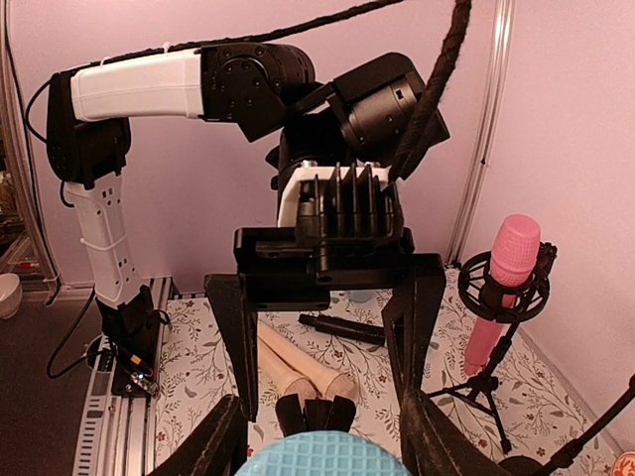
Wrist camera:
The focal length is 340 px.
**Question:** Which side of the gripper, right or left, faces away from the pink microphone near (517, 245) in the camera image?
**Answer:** left

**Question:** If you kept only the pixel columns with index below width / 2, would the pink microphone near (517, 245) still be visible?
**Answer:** no

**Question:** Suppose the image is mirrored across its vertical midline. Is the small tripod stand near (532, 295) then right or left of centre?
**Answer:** left

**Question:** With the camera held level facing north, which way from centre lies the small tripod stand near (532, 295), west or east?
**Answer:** east

